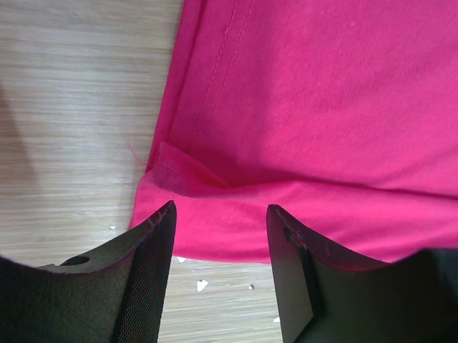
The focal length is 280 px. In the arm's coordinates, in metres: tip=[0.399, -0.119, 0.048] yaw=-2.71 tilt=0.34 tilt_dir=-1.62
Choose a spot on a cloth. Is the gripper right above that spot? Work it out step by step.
Cloth: at (312, 107)
Going straight down, the gripper lands at: (217, 183)
Error right in the image: about 0.055 m
Error up in the image: about 0.042 m
Image right, in the arm's axes = (cos(yaw), sin(yaw)) = (cos(-2.71), sin(-2.71)) = (-0.908, -0.418)
Image up, in the arm's axes = (-sin(yaw), cos(yaw)) = (0.418, -0.908)
Move = error right * image right + error up * image up = 0.055 * (-0.908, -0.418) + 0.042 * (0.418, -0.908) = (-0.032, -0.061) m
Goal = tip + move = (0.399, -0.119) + (-0.032, -0.061) = (0.367, -0.180) m
Distance to move = sqrt((-0.032)^2 + (-0.061)^2) = 0.069 m
Lined up (within 0.02 m)? 0.069 >= 0.02, so no
